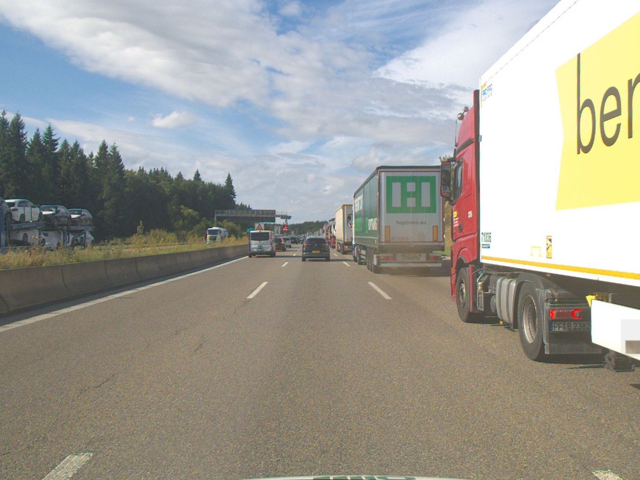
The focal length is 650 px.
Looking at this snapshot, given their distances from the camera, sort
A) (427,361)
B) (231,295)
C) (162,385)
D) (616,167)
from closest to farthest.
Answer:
(616,167)
(162,385)
(427,361)
(231,295)

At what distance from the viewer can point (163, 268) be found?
2782 centimetres

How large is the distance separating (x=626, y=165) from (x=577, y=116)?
120cm

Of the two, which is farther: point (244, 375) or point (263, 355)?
point (263, 355)

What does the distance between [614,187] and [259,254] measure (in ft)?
143

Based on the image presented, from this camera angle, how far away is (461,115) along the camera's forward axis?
12440mm

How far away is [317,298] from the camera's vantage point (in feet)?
53.5

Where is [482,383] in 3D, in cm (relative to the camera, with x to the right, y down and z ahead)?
(172, 144, 683)

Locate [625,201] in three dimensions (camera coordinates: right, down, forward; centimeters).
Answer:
(268, -32, 563)

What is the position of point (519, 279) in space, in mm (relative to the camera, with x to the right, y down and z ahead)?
(2883, 544, 9316)

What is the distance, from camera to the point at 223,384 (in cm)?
680

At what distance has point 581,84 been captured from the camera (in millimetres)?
6599

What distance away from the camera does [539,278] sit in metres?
8.00

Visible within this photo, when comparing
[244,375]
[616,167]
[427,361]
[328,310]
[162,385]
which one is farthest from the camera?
[328,310]

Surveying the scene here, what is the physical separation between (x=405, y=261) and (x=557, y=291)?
16960mm

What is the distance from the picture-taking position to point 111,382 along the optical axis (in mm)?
6882

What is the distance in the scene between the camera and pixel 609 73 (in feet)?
19.4

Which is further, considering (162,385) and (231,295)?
(231,295)

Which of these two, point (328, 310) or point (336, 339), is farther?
point (328, 310)

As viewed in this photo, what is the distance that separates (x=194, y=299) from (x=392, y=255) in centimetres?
1011

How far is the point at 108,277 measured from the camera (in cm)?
2059

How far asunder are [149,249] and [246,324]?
59.3ft

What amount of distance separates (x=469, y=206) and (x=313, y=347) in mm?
4257
